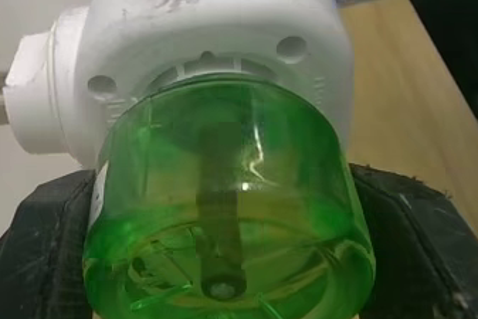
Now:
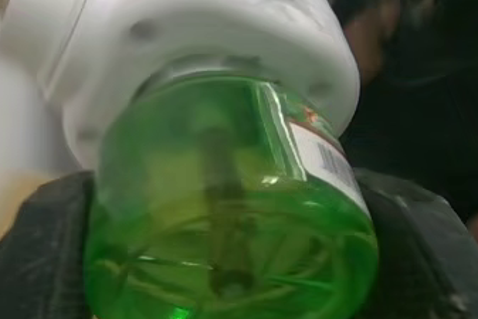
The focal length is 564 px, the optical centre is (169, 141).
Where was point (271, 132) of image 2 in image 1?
moved
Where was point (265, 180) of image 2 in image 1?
moved
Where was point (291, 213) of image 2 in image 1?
on the gripper
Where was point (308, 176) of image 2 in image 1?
moved
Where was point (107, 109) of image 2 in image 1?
moved
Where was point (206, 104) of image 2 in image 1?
moved
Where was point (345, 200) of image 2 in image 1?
on the gripper
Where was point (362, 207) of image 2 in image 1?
on the gripper
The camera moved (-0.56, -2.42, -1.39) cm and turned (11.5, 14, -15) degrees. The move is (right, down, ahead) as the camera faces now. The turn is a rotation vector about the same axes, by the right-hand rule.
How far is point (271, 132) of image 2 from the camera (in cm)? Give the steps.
In image 1: it moved, so can't triangulate
Estimated depth ≈ 7.8 cm
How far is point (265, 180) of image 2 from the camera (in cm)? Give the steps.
In image 1: it moved, so can't triangulate
Estimated depth ≈ 7.0 cm
